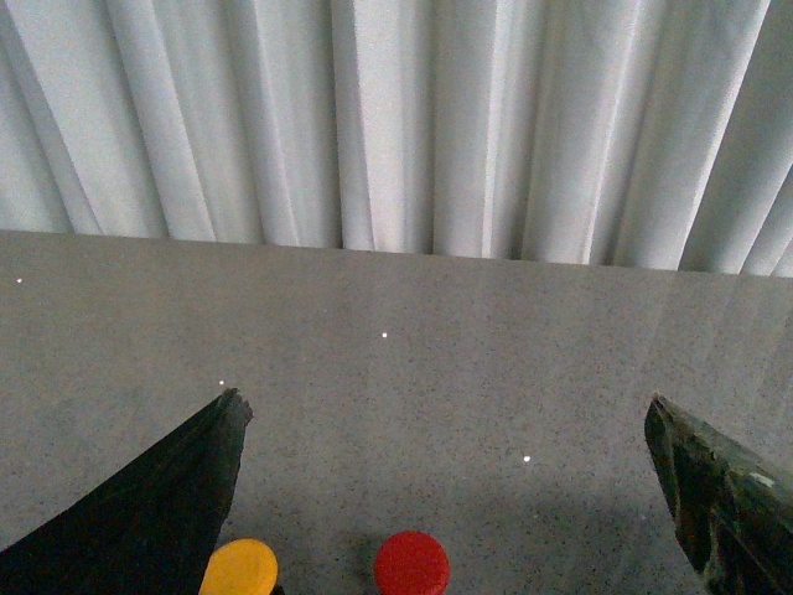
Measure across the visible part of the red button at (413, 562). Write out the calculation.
True span ~ 3.7 cm
Edges: (374, 562), (449, 562)
Apparent span = 449 - 374 = 75 px
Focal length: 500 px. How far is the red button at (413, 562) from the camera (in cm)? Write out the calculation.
Distance = focal length * true span / apparent span = 500 * 3.7 / 75 = 24.7 cm
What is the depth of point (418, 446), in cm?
40.7
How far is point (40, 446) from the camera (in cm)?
41.0
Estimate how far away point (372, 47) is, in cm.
54.9
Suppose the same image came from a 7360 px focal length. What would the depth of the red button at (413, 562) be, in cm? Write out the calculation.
Distance = focal length * true span / apparent span = 7360 * 3.7 / 75 = 363.1 cm
